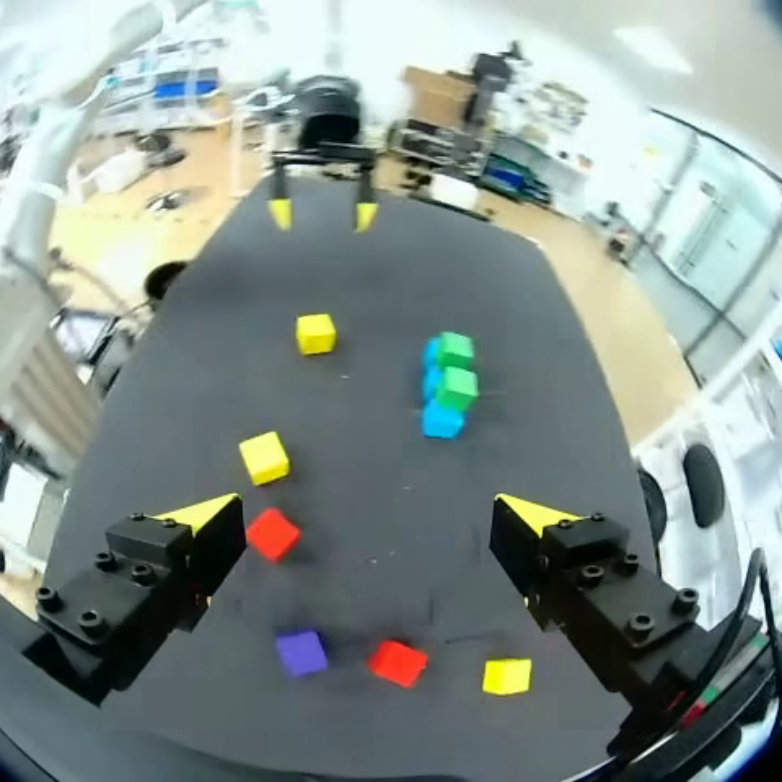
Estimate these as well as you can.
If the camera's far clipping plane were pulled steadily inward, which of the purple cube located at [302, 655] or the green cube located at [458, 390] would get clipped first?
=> The green cube.
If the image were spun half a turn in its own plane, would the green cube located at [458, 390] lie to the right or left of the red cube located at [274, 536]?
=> Left.
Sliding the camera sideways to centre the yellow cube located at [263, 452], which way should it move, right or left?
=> Left.
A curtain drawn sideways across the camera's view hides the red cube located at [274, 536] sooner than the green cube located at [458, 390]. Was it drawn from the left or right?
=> Left.
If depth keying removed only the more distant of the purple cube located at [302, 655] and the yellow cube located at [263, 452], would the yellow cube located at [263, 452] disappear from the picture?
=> Yes.
